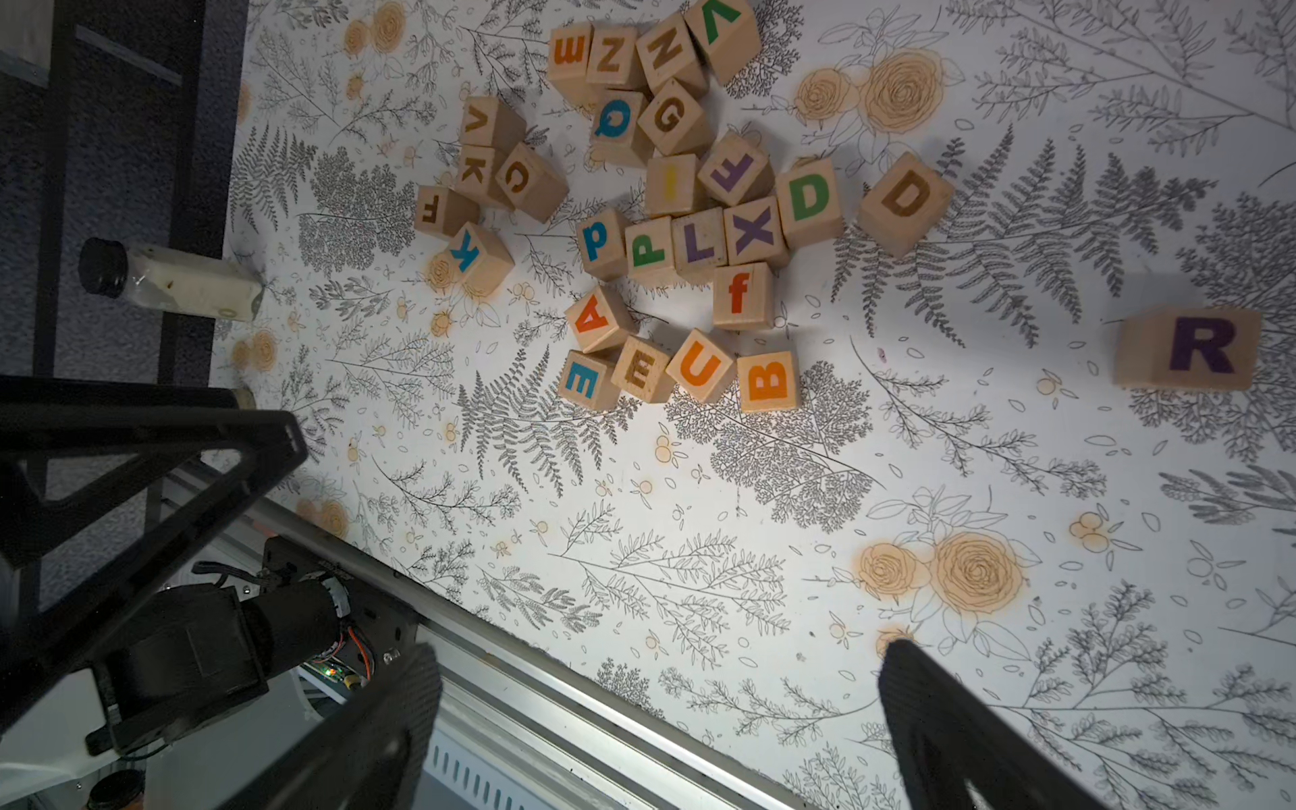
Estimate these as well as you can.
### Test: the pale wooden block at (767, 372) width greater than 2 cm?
Yes.

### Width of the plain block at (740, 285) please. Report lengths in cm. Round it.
I'd estimate 3 cm.

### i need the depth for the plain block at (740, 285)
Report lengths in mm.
Somewhere near 246 mm.

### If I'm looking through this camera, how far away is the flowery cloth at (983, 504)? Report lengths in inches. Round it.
I'd say 9 in.

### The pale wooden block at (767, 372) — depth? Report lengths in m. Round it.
Estimated at 0.24 m.

